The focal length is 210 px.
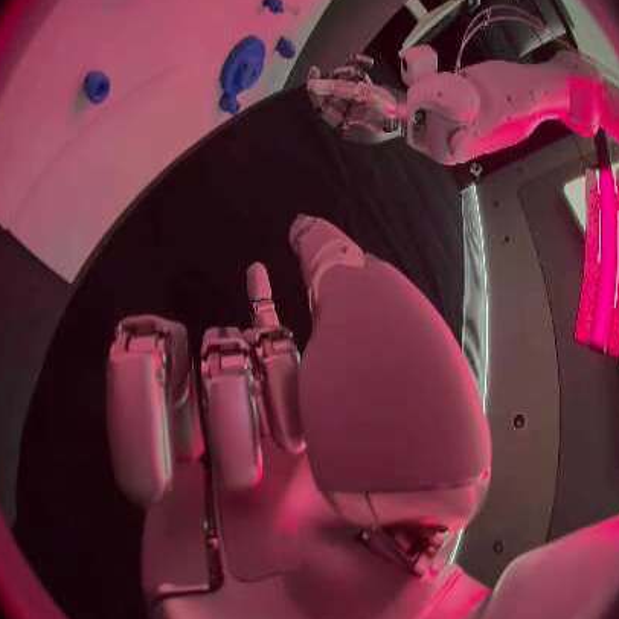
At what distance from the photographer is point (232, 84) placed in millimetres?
164

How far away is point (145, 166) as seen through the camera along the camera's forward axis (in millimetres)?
150

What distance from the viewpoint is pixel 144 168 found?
0.15 meters

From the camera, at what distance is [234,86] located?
16.7 centimetres

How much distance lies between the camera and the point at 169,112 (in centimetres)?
13.1

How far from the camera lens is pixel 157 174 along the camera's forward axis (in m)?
0.18

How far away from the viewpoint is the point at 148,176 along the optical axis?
163 millimetres
